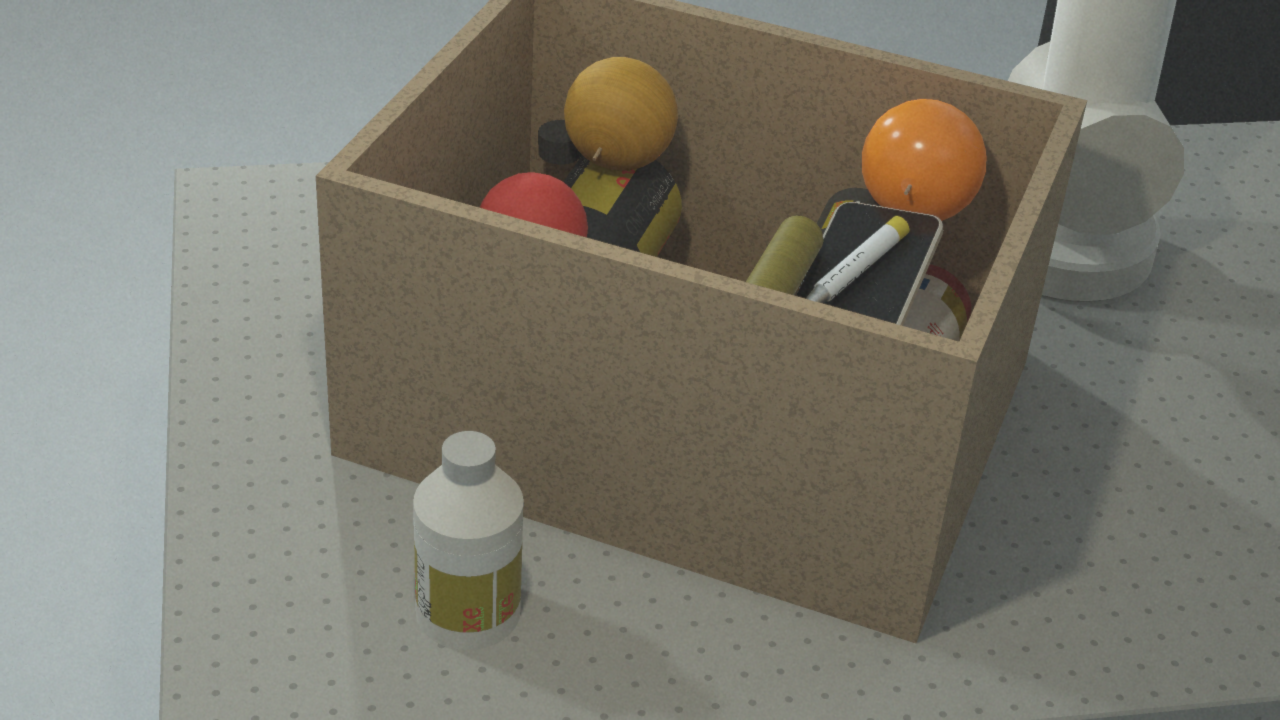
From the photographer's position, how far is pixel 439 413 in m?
1.213

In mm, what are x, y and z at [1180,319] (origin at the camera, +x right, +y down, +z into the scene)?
(404, -30, 1446)

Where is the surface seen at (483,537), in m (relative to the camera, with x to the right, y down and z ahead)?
(-0.088, 0.100, 1.092)

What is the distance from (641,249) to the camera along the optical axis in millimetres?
1299

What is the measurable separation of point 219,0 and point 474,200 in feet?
6.643

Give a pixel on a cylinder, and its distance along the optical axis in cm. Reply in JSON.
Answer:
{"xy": [788, 255], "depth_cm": 119.0}

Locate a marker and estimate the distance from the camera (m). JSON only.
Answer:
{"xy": [859, 260], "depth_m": 1.202}

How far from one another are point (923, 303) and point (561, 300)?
0.913ft

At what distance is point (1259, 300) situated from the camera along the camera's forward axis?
1.471 metres

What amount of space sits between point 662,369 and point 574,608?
0.543 ft

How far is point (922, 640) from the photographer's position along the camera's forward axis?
1.175 metres

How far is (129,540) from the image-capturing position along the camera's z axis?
2.235m

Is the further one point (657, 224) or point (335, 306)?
point (657, 224)

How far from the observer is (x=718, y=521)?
3.857ft

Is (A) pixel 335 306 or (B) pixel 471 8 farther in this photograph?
(B) pixel 471 8

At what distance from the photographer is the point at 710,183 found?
54.74 inches

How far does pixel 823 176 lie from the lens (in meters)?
1.351

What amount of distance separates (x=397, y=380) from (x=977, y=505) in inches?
15.28

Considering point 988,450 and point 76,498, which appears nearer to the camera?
point 988,450
